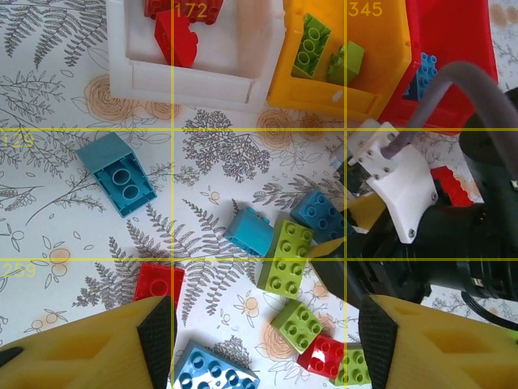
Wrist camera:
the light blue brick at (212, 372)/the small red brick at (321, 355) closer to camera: The light blue brick
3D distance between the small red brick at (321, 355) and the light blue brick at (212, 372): 9.9 centimeters
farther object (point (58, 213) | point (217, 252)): Point (217, 252)
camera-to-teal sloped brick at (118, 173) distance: 22.7 centimeters
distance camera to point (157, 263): 25.3 centimeters
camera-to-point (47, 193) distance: 23.1 centimeters
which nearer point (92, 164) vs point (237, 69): Point (92, 164)
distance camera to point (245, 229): 25.3 centimeters
